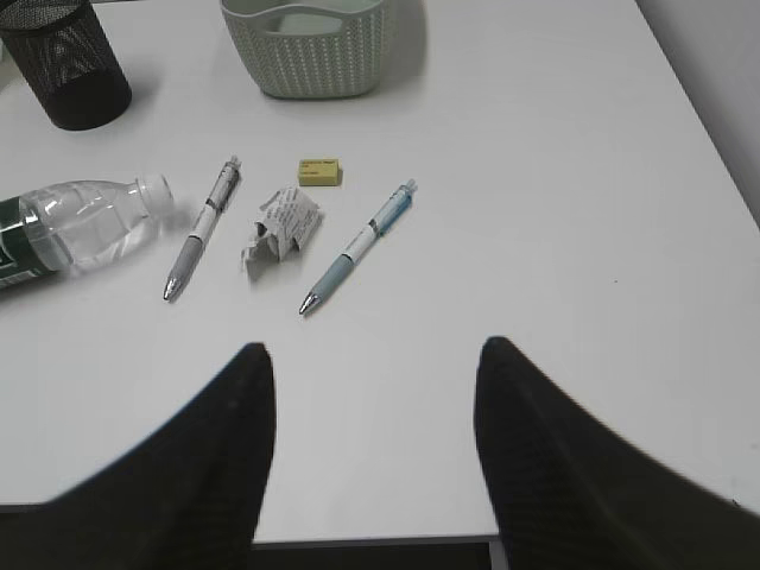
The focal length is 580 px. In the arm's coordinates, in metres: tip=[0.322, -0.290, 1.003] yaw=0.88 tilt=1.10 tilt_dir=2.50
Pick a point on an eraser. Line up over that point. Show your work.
Eraser: pixel (323, 171)
Where the gripper would land: below the image
Error right in the image ≈ -0.057 m
Error up in the image ≈ 0.294 m
Image right, in the arm's axes = (cos(yaw), sin(yaw)) = (cos(0.88), sin(0.88)) = (0.637, 0.771)
Image up, in the arm's axes = (-sin(yaw), cos(yaw)) = (-0.771, 0.637)
Move = error right * image right + error up * image up = -0.057 * (0.637, 0.771) + 0.294 * (-0.771, 0.637) = (-0.263, 0.143) m
Goal = tip + move = (0.322, -0.290) + (-0.263, 0.143) = (0.059, -0.147) m
Distance to move = sqrt((-0.263)^2 + 0.143^2) = 0.299 m
Lined up before moving (within 0.02 m)? 0.299 >= 0.02, so no
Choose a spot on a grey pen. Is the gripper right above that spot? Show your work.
Grey pen: pixel (217, 201)
Where the gripper would land: below the image
Error right in the image ≈ -0.141 m
Error up in the image ≈ 0.269 m
Image right, in the arm's axes = (cos(yaw), sin(yaw)) = (cos(0.88), sin(0.88)) = (0.637, 0.771)
Image up, in the arm's axes = (-sin(yaw), cos(yaw)) = (-0.771, 0.637)
Move = error right * image right + error up * image up = -0.141 * (0.637, 0.771) + 0.269 * (-0.771, 0.637) = (-0.297, 0.063) m
Goal = tip + move = (0.322, -0.290) + (-0.297, 0.063) = (0.025, -0.227) m
Distance to move = sqrt((-0.297)^2 + 0.063^2) = 0.304 m
Lined up (within 0.02 m)? 0.304 >= 0.02, so no
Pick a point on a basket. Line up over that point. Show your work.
Basket: pixel (304, 50)
Where the gripper would land: below the image
Error right in the image ≈ -0.070 m
Error up in the image ≈ 0.387 m
Image right, in the arm's axes = (cos(yaw), sin(yaw)) = (cos(0.88), sin(0.88)) = (0.637, 0.771)
Image up, in the arm's axes = (-sin(yaw), cos(yaw)) = (-0.771, 0.637)
Move = error right * image right + error up * image up = -0.070 * (0.637, 0.771) + 0.387 * (-0.771, 0.637) = (-0.343, 0.193) m
Goal = tip + move = (0.322, -0.290) + (-0.343, 0.193) = (-0.021, -0.097) m
Distance to move = sqrt((-0.343)^2 + 0.193^2) = 0.394 m
Lined up before moving (within 0.02 m)? 0.394 >= 0.02, so no
